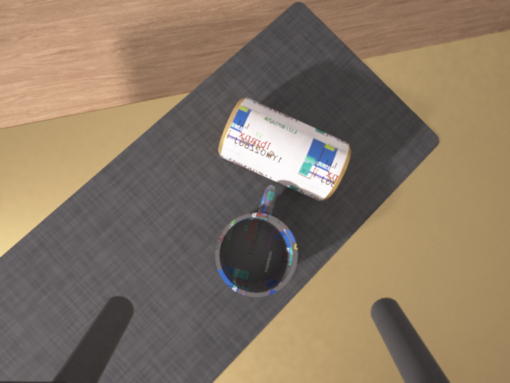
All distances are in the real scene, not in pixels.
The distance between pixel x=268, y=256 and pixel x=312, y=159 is 11.4 cm.
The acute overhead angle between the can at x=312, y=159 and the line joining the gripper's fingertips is 23 degrees.
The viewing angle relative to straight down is 9 degrees.
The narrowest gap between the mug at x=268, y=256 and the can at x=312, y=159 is 0.7 cm.
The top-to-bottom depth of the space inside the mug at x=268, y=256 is 5.8 cm.
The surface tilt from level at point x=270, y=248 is 0 degrees.
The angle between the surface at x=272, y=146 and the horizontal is 20 degrees.
